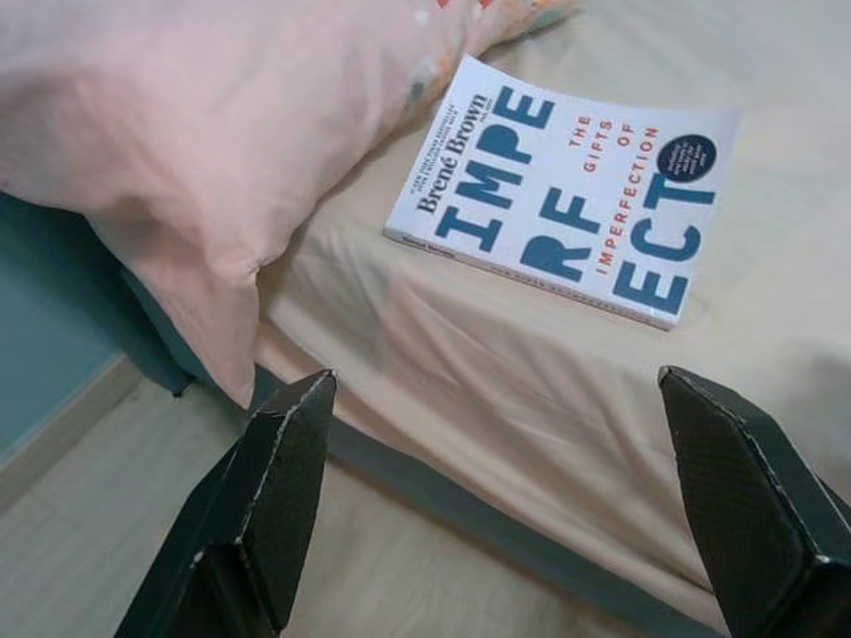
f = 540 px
Operator: Ignore everything else; how wide is the book?
(A) 0.110m
(B) 0.193m
Robot: (B)
